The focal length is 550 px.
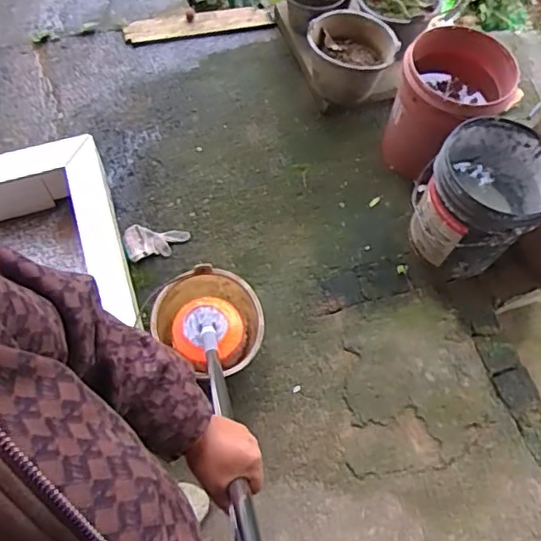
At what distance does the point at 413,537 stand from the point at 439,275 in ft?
2.345

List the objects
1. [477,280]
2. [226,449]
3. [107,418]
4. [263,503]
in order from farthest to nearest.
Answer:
[477,280] → [263,503] → [226,449] → [107,418]

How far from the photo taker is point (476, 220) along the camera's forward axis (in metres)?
1.360

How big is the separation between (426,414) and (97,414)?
1292 mm

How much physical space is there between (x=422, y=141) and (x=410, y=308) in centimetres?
50.0

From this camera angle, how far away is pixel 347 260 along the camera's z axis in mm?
1646

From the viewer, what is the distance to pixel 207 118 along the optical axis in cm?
185.3

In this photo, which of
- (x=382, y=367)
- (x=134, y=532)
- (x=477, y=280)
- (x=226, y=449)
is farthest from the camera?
(x=477, y=280)

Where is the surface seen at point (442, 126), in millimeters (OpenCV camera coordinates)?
(473, -395, 1513)

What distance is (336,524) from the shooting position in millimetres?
1323

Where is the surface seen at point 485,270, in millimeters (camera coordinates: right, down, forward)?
(647, 1, 1650)

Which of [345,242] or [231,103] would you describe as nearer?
[345,242]

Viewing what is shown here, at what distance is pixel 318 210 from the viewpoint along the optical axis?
172.4cm

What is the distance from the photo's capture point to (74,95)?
72.94 inches

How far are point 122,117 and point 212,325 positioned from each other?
0.904 m

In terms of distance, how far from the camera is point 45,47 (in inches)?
75.87

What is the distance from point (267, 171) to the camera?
1.774 m

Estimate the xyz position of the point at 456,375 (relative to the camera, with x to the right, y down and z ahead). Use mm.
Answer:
(513, 289, 1517)

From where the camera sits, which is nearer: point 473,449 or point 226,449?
point 226,449

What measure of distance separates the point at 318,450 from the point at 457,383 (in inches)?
16.96

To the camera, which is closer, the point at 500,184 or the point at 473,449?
the point at 473,449

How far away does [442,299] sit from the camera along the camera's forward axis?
161.5 cm

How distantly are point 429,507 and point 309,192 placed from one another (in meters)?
0.962
